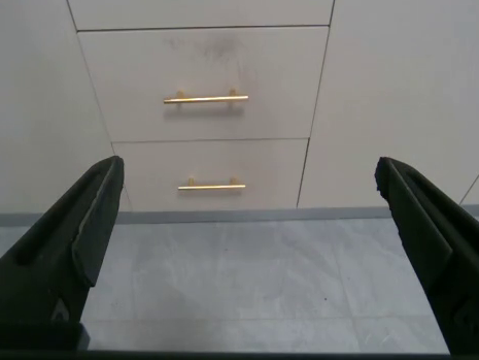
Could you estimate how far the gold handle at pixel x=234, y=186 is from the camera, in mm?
That's 809 mm.

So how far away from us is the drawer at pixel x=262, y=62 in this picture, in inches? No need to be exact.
The depth is 24 in.

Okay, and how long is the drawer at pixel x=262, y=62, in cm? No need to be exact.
I'd guess 42 cm.

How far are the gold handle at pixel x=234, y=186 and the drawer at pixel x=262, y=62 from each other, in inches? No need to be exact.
I get 12 in.

